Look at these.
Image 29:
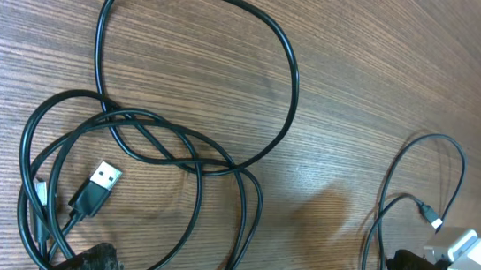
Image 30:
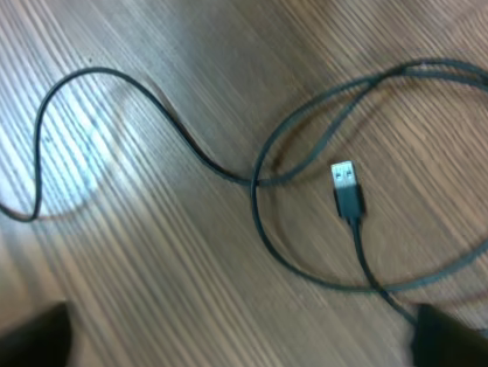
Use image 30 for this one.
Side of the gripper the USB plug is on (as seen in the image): right
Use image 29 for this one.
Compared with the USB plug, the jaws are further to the right in the image.
